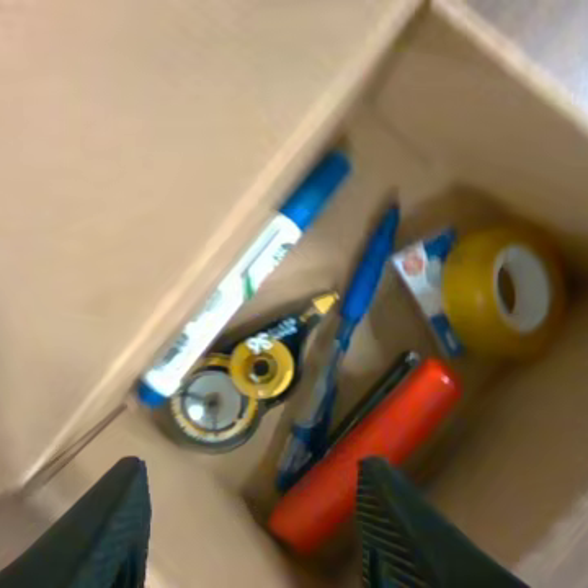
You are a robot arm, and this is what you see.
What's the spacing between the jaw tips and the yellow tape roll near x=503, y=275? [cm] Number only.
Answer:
17.4
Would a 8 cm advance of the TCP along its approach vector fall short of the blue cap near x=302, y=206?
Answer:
yes
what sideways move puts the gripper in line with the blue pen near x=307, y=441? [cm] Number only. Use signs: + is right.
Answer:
+2.4
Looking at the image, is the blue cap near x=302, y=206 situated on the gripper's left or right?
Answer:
right
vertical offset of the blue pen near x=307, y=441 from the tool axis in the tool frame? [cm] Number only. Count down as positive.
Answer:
+10.0
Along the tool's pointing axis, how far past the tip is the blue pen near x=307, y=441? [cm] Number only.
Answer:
12.4
